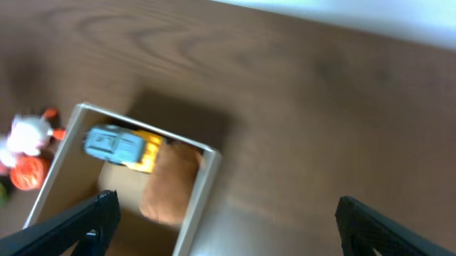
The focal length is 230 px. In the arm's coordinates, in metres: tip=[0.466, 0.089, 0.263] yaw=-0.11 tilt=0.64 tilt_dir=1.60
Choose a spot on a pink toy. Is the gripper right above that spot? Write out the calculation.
Pink toy: at (32, 131)
Spot straight below the gripper: (244, 185)
Error right in the picture ≈ -0.331 m
Error up in the picture ≈ 0.080 m
Picture right, in the arm's axes = (cos(yaw), sin(yaw)) = (cos(-0.11), sin(-0.11)) = (0.994, -0.110)
Picture up, in the arm's axes = (-sin(yaw), cos(yaw)) = (0.110, 0.994)
Move = error right * picture right + error up * picture up = -0.331 * (0.994, -0.110) + 0.080 * (0.110, 0.994) = (-0.320, 0.116) m
Goal = tip + move = (0.466, 0.089) + (-0.320, 0.116) = (0.146, 0.205) m
Distance to move = sqrt((-0.320)^2 + 0.116^2) = 0.340 m
Lined up (within 0.02 m)? 0.340 >= 0.02, so no
